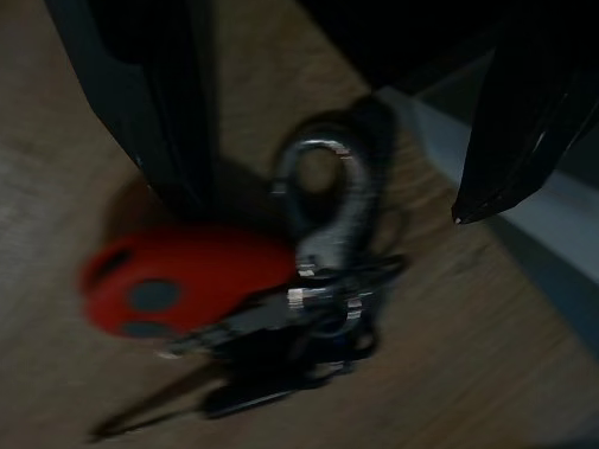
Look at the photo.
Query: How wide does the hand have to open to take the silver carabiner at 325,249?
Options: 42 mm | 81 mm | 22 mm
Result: 22 mm
